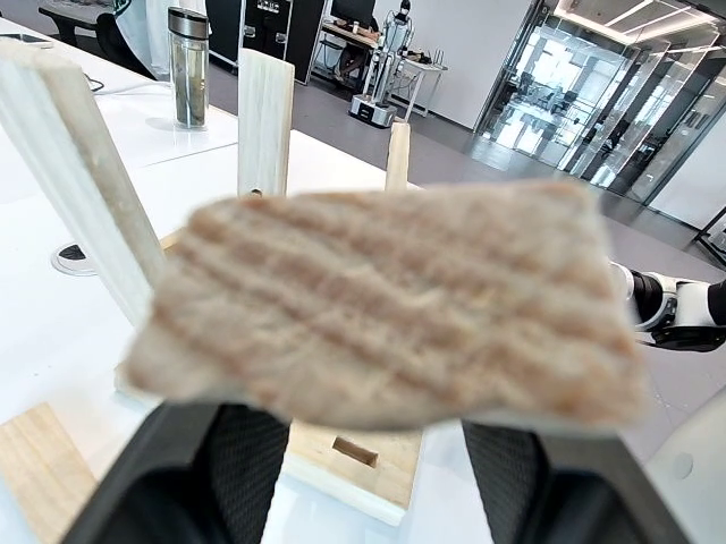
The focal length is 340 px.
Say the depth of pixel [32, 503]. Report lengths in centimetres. 18.4 cm.
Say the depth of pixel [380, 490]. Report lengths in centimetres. 24.3 cm.
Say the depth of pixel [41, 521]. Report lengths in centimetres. 18.0 cm.
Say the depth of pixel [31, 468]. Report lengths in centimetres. 19.6 cm.
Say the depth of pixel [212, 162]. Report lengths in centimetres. 59.5 cm.
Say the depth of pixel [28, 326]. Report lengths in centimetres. 28.1 cm.
